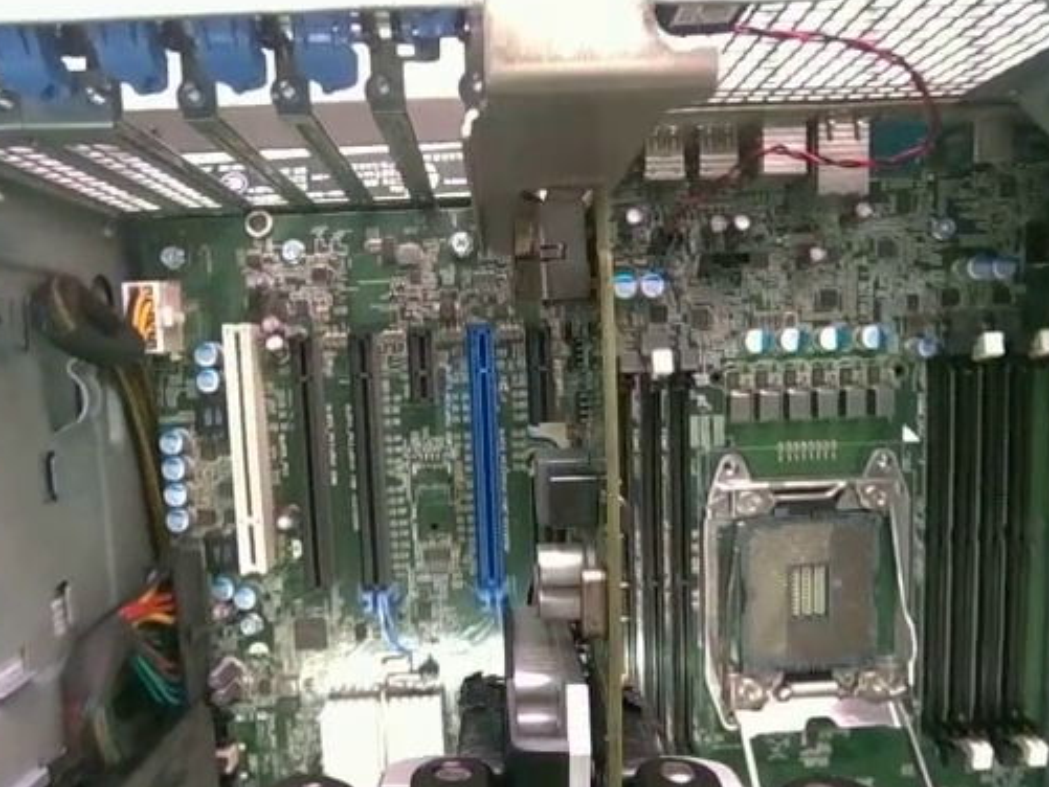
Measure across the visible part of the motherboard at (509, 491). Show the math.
Physical size: about 31.8 cm
Edges: (166, 484), (1044, 502)
Size in the image = sqrt((1044 - 166)^2 + (502 - 484)^2) = 878 px
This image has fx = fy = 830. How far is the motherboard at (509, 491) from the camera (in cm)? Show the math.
Depth = focal length * physical size / size in the image = 830 * 31.8 / 878 = 30.1 cm
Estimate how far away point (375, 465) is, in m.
0.292
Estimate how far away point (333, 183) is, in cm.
24.8
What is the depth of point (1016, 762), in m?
0.294
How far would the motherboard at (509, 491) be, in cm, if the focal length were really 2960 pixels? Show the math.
Depth = focal length * physical size / size in the image = 2960 * 31.8 / 878 = 107.2 cm
